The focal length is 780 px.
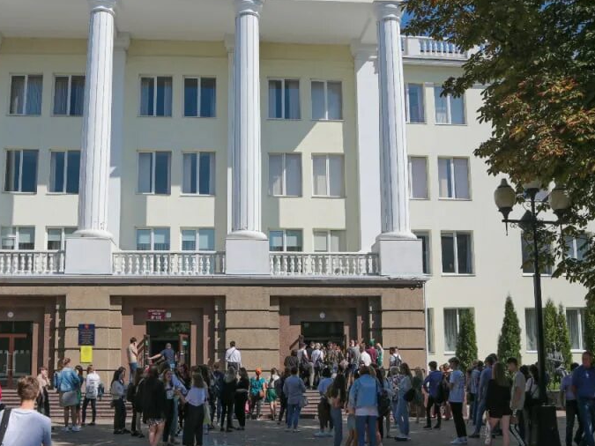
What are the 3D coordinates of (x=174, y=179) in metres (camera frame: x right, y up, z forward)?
(-5.27, 1.87, 33.55)

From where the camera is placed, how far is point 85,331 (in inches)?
1080

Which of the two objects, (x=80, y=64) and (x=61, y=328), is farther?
(x=80, y=64)

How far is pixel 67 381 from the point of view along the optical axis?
19.4m

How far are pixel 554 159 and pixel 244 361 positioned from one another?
17459 mm

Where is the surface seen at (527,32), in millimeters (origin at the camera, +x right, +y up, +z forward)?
(4211, 3492, 14665)

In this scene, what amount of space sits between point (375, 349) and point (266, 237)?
7.13m

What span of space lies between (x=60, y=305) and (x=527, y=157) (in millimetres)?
20087

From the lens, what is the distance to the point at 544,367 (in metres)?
15.2

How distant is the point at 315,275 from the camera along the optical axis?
29.0 metres

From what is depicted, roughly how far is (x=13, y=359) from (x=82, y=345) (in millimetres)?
3295

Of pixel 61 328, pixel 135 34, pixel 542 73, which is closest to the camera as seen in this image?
pixel 542 73

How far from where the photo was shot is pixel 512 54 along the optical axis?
48.5 feet

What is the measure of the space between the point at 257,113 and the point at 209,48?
6.02 metres

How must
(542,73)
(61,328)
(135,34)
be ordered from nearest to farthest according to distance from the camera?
(542,73)
(61,328)
(135,34)

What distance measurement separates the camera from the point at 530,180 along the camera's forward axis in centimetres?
1360

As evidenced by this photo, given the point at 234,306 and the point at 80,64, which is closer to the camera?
the point at 234,306

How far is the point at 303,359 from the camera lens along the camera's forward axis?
2780 centimetres

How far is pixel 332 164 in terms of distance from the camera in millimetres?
34828

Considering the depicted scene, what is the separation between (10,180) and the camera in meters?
33.1

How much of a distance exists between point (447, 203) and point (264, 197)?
355 inches

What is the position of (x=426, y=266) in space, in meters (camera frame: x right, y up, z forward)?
(5.97, -2.04, 36.59)
